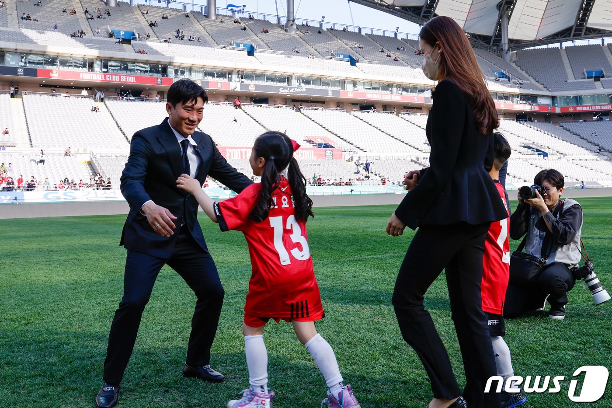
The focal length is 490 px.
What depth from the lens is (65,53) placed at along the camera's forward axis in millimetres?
39375

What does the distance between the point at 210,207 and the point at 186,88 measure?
97cm

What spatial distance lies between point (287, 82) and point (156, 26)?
14068mm

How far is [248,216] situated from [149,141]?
38.3 inches

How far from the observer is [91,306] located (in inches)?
218

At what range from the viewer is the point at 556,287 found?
446 centimetres

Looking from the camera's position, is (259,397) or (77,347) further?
(77,347)

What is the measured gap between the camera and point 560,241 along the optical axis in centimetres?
442

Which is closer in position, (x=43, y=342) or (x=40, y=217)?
(x=43, y=342)

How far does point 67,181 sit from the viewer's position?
88.6 ft

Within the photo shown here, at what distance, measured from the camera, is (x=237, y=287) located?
6.50m

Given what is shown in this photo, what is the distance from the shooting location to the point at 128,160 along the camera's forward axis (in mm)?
3293

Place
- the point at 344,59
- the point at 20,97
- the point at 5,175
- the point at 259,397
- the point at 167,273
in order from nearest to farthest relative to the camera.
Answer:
1. the point at 259,397
2. the point at 167,273
3. the point at 5,175
4. the point at 20,97
5. the point at 344,59

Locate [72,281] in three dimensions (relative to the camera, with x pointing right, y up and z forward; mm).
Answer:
(-3368, -1122, 6992)

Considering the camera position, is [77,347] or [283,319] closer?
[283,319]

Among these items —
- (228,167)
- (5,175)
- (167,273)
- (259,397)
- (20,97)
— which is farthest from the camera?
(20,97)

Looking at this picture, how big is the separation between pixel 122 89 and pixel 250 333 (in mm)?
46051

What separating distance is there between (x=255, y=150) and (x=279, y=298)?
0.88m

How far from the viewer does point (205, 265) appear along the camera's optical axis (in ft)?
11.4

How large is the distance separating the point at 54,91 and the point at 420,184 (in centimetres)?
4579

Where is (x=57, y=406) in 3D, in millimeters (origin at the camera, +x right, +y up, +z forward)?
(-1525, -1239, 2977)

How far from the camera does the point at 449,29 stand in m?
2.47

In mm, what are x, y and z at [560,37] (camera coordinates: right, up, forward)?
(31806, 20749, 60594)
